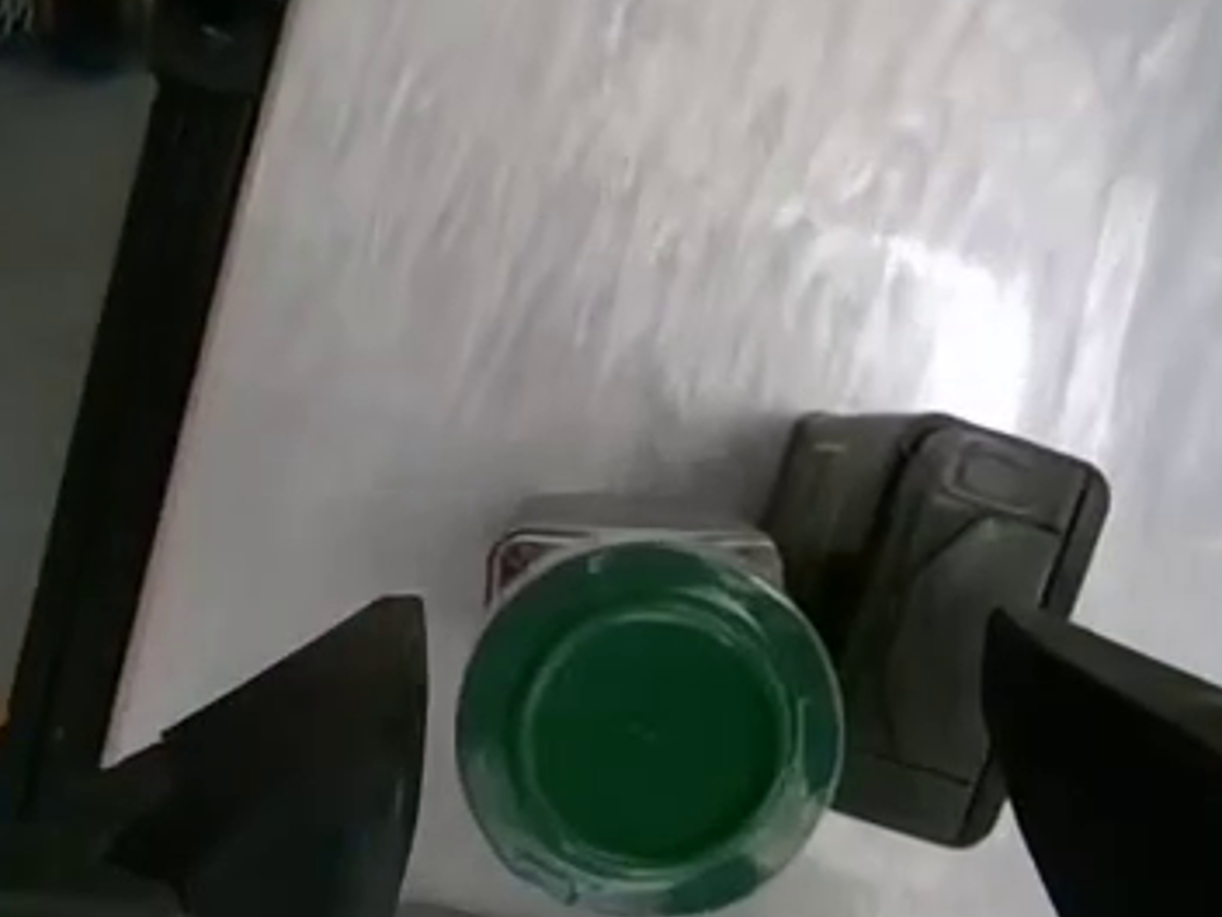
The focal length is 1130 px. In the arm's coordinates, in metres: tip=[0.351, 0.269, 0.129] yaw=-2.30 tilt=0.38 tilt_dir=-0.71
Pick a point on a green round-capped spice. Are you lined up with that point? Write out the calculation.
Green round-capped spice: pixel (643, 731)
Spot straight below the gripper: (709, 639)
Offset right in the picture ≈ -0.006 m
Offset up in the picture ≈ -0.010 m
Picture right, in the arm's axes = (cos(yaw), sin(yaw)) = (cos(-2.30), sin(-2.30)) = (-0.666, -0.746)
Picture up, in the arm's axes = (-sin(yaw), cos(yaw)) = (0.746, -0.666)
Move = offset right · picture right + offset up · picture up = -0.006 · (-0.666, -0.746) + (-0.010) · (0.746, -0.666) = (-0.003, 0.011) m
Target = tip + move = (0.351, 0.269) + (-0.003, 0.011) = (0.348, 0.280) m
Distance to move = √((-0.003)² + 0.011²) = 0.011 m
Lined up (within 0.02 m)? 0.011 < 0.02, so yes
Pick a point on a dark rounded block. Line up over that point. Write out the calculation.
Dark rounded block: pixel (946, 623)
Spot straight below the gripper: (709, 639)
Offset right in the picture ≈ 0.037 m
Offset up in the picture ≈ -0.003 m
Picture right, in the arm's axes = (cos(yaw), sin(yaw)) = (cos(-2.30), sin(-2.30)) = (-0.666, -0.746)
Picture up, in the arm's axes = (-sin(yaw), cos(yaw)) = (0.746, -0.666)
Move = offset right · picture right + offset up · picture up = 0.037 · (-0.666, -0.746) + (-0.003) · (0.746, -0.666) = (-0.027, -0.026) m
Target = tip + move = (0.351, 0.269) + (-0.027, -0.026) = (0.324, 0.243) m
Distance to move = √((-0.027)² + (-0.026)²) = 0.037 m
Already lined up (within 0.02 m)? 0.037 ≥ 0.02, so no
